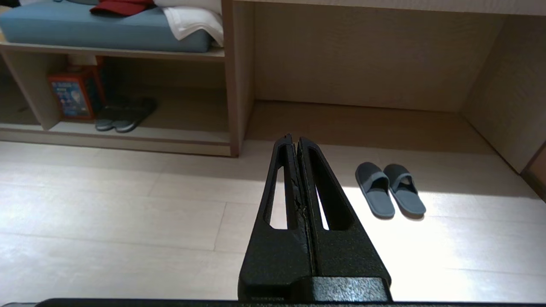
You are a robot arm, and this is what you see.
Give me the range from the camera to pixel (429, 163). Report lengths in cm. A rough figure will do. 119 centimetres
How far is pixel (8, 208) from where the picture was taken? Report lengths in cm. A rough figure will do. 92 centimetres
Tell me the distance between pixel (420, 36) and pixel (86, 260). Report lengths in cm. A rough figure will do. 162 centimetres
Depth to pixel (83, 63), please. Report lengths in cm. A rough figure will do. 121 centimetres
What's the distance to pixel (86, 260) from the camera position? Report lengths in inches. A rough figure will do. 31 inches
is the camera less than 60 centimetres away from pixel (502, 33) no
